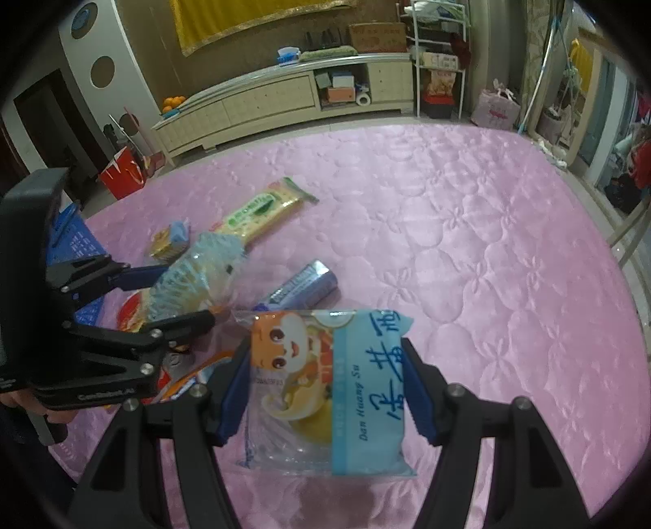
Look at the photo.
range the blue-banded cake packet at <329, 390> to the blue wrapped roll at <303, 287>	11cm
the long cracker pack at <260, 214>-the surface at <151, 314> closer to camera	the surface at <151, 314>
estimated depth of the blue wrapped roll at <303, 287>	20cm
